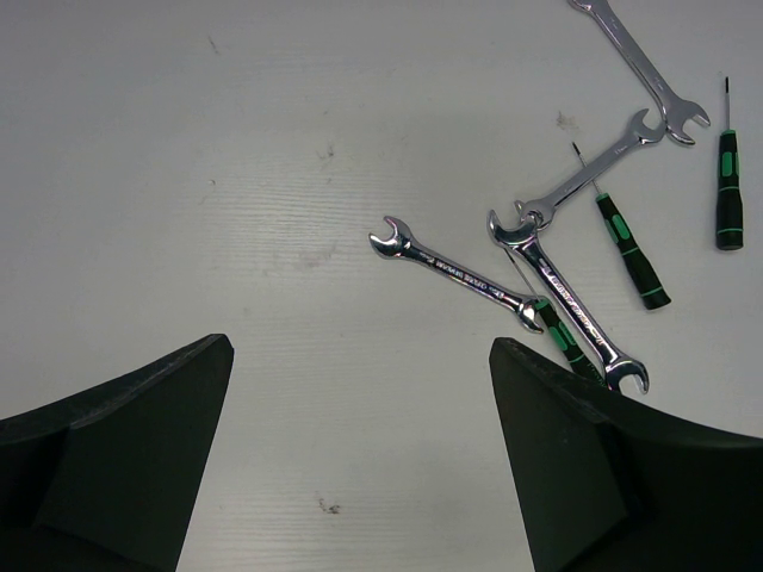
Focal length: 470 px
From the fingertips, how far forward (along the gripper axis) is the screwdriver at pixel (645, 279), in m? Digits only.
0.152

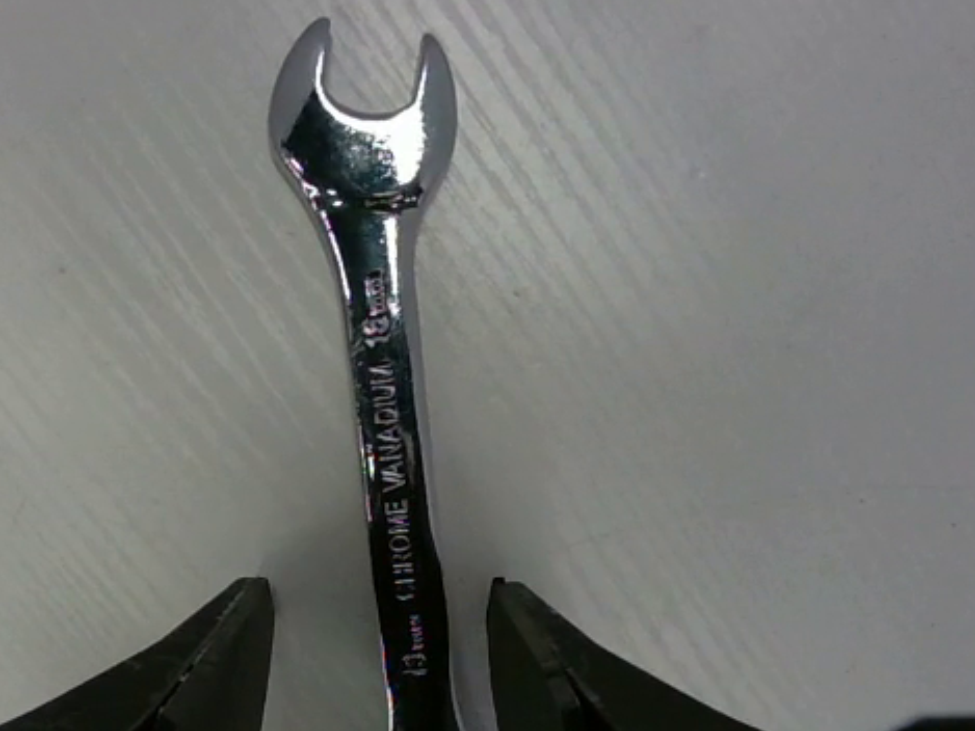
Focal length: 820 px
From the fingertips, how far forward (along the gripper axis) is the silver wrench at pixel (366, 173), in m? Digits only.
0.045

